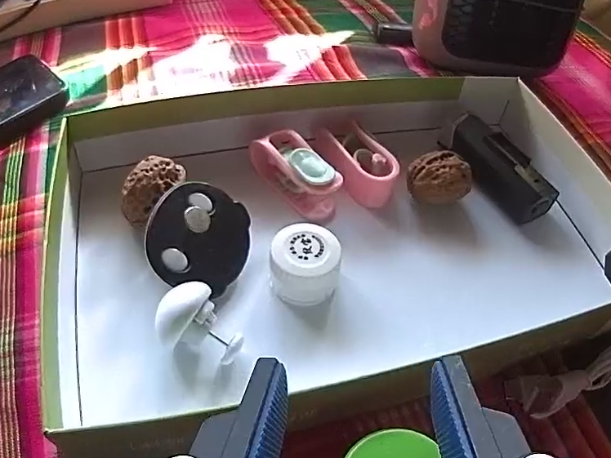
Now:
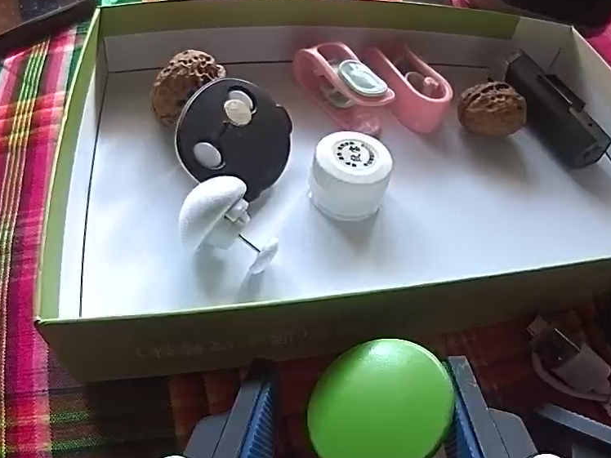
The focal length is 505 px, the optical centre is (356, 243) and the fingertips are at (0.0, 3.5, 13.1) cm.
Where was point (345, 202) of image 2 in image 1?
[302, 291]
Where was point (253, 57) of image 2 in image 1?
[213, 147]
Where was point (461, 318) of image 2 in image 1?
[413, 391]
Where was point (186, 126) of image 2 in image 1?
[154, 233]
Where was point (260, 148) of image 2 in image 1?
[222, 249]
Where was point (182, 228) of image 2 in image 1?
[159, 331]
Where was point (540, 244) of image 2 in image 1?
[488, 311]
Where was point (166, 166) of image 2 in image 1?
[140, 269]
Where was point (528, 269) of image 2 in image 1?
[472, 347]
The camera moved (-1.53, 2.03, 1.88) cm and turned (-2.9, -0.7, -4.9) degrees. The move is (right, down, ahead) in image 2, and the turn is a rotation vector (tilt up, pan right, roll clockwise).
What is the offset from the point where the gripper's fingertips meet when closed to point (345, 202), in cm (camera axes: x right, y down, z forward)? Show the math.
Same point in image 1: (302, 291)
Lens distortion: small
Corrected for the turn = (302, 291) rotated by (2.9, 0.7, 4.9) degrees = (306, 261)
Parallax in y = 261 − 202 = 59 px
Pixels from centre = 261 − 243 = 18 px
Depth = (focal length × move down − pixels from centre × move ahead) ÷ parallax = (505 × 2.03 − 18 × 1.88) ÷ 59 = (1025.15 − 33.84) ÷ 59 = 991.31 ÷ 59 = 16.8 cm
Right of the camera = (x − centre x) × depth ÷ focal length = (345 − 356) × 16.8 ÷ 505 = -0.4 cm
Down from the camera = (y − centre y) × depth ÷ focal length = (202 − 243) × 16.8 ÷ 505 = -1.4 cm
From the fingertips = (right, down, depth) − fingertips = (-0.4, -1.4, 16.8) − (0.0, 3.5, 13.1) = (-0.4, -4.9, 3.7) cm
Between the fingers? no
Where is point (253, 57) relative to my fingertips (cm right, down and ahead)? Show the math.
Same point in image 1: (213, 147)
Lens distortion: too large to triangulate
Depth by eye ≈ 21.3 cm
Right of the camera ≈ -4.7 cm
Down from the camera ≈ -8.4 cm
From the fingertips = (right, down, depth) − fingertips = (-4.7, -8.4, 21.3) − (0.0, 3.5, 13.1) = (-4.7, -11.9, 8.2) cm
Between the fingers? no
